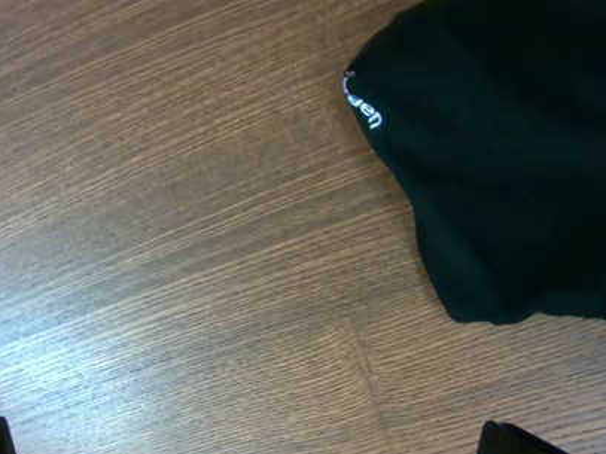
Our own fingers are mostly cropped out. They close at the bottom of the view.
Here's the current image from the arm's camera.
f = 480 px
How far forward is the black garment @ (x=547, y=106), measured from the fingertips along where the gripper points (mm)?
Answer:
132mm.
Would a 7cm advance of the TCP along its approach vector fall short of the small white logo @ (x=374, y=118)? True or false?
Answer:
True.
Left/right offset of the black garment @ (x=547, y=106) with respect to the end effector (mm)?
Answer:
It comes to 117mm to the right.
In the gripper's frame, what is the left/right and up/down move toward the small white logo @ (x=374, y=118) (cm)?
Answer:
Move 5.1cm to the right and 4.2cm up.
